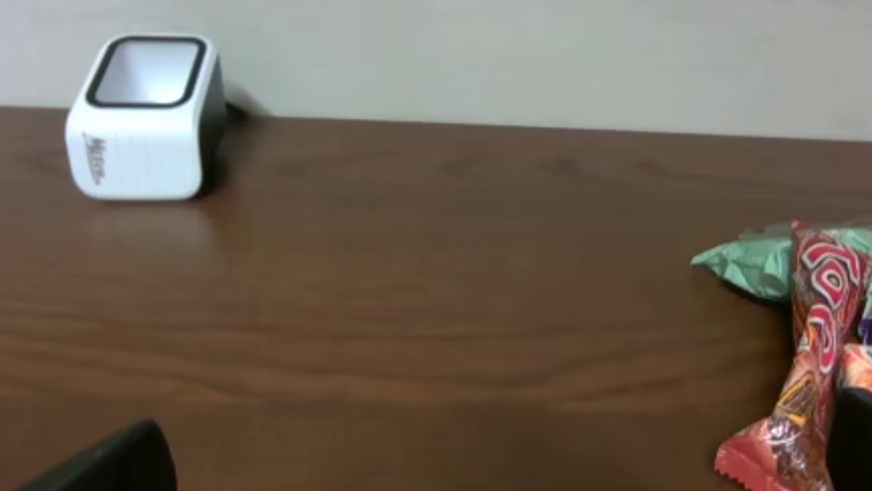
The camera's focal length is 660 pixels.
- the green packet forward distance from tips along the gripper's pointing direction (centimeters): 27.9
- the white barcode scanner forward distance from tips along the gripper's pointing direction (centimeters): 34.4
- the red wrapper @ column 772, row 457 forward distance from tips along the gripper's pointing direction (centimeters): 14.2
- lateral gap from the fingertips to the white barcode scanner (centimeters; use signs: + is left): +22.0
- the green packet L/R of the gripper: right
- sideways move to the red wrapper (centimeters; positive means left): -12.4
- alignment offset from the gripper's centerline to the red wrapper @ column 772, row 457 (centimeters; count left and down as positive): (-12.4, +13.6)
